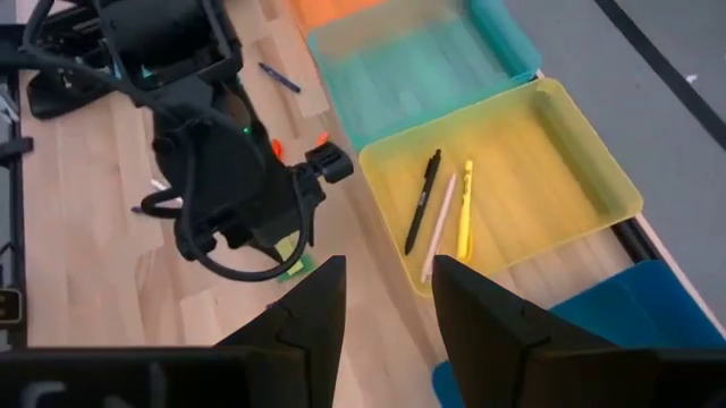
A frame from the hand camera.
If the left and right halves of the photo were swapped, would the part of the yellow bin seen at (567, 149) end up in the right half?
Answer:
No.
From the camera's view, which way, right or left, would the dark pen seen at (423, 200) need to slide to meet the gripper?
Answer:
Left.
